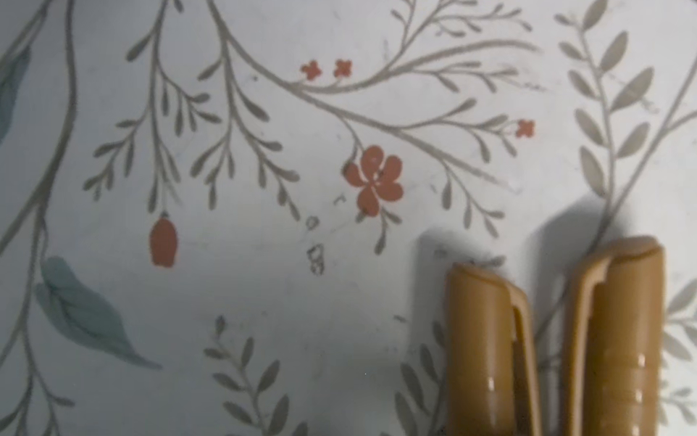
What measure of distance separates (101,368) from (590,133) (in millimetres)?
114

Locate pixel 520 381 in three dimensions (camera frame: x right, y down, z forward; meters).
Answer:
(0.034, 0.030, 0.094)

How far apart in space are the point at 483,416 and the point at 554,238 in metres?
0.035

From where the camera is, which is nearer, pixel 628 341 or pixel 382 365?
pixel 628 341

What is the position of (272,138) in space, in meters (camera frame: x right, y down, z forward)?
(-0.015, -0.016, 0.105)

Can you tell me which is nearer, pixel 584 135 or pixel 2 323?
pixel 584 135

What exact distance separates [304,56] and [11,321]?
84 mm

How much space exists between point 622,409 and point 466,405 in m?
0.027

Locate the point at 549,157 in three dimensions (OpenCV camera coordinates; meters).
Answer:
(0.041, -0.012, 0.095)

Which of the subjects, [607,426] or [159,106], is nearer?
[607,426]

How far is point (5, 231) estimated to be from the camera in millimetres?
116

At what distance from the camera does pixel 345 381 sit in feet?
0.342

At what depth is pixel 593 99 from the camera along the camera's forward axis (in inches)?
3.67

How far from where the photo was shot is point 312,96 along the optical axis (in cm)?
10.3

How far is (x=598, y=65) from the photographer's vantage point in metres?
0.093

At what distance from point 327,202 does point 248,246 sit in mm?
19

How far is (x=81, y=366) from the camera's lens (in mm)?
114

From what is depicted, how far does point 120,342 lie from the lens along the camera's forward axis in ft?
0.368

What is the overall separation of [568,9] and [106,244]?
10.8cm

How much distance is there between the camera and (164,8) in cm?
10.8

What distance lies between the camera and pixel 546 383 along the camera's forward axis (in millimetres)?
97
